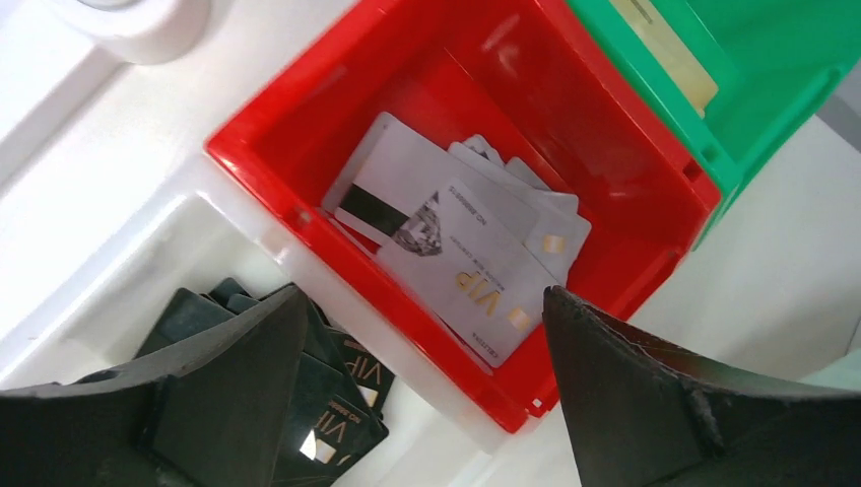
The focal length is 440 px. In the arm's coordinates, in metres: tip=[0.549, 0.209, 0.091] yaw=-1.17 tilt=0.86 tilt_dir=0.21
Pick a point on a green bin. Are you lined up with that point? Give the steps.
Green bin: pixel (776, 48)
Spot straight below the gripper: (421, 293)
Error right in the picture ≈ 0.197 m
Error up in the picture ≈ 0.115 m
Picture right, in the arm's axes = (cos(yaw), sin(yaw)) = (cos(-1.17), sin(-1.17)) = (0.390, -0.921)
Picture up, in the arm's axes = (-sin(yaw), cos(yaw)) = (0.921, 0.390)
Move = error right × picture right + error up × picture up = 0.197 × (0.390, -0.921) + 0.115 × (0.921, 0.390) = (0.183, -0.137) m
New position = tip + move = (0.549, 0.209) + (0.183, -0.137) = (0.732, 0.072) m
Distance to move = √(0.183² + (-0.137)²) = 0.229 m
Lined up (within 0.02 m)? 0.229 ≥ 0.02, so no
